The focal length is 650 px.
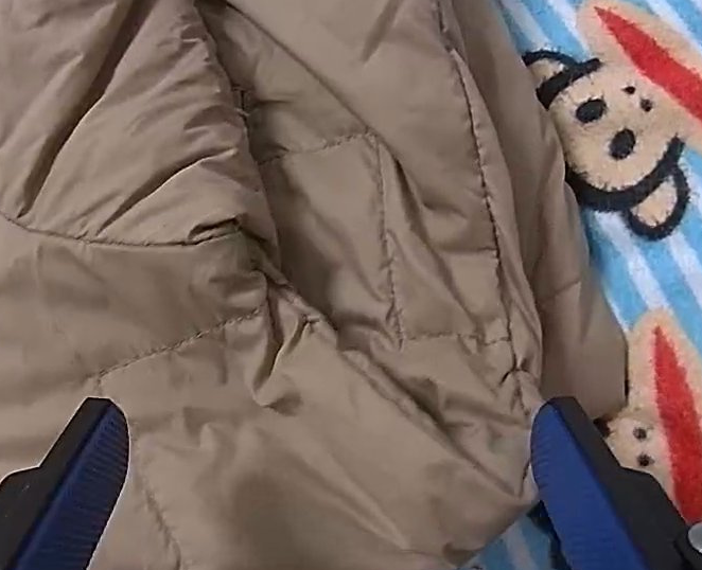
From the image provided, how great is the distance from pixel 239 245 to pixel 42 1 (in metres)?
0.091

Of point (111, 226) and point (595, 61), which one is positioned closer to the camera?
point (111, 226)

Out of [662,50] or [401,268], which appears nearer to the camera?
[401,268]

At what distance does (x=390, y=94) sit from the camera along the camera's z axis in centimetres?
15.5

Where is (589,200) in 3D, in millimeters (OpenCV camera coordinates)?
(76, -26, 197)

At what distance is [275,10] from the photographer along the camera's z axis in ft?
0.545

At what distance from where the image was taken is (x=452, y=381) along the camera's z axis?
5.87 inches

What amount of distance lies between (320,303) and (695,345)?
0.362ft

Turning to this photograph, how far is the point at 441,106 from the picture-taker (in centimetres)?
15.4

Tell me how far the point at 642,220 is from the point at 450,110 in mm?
77

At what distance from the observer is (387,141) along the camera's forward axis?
157 millimetres

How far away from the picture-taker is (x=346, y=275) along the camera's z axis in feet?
0.524

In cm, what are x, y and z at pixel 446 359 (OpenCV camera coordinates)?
(2.3, 1.8, 15.0)

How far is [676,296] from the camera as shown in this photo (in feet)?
0.580

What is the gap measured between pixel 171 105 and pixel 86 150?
2.5cm

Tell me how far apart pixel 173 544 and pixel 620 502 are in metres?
0.110

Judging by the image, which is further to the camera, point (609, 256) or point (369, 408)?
point (609, 256)

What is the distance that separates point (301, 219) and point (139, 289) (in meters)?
0.045

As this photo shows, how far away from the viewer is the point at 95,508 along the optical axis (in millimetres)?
100

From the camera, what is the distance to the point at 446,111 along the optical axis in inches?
6.04

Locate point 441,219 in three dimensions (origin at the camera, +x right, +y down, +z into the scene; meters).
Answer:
(0.022, -0.016, 0.156)
